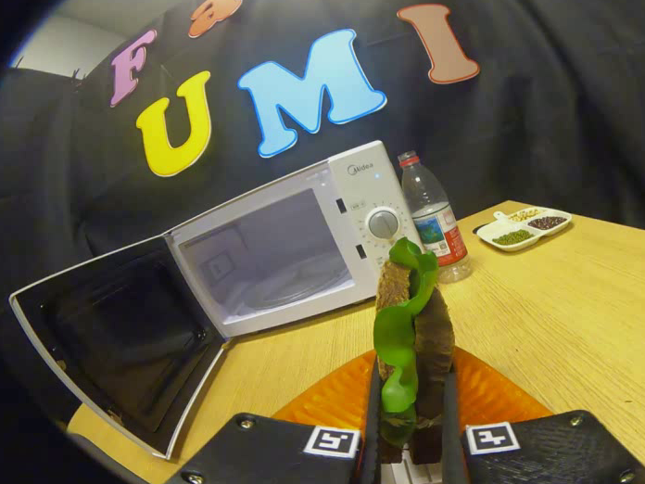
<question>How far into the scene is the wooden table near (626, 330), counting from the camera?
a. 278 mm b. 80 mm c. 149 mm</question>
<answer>c. 149 mm</answer>
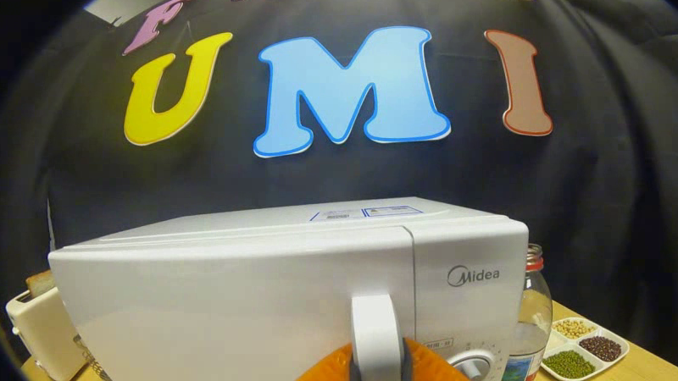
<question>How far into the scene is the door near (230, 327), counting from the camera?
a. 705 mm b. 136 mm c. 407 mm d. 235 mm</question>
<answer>b. 136 mm</answer>
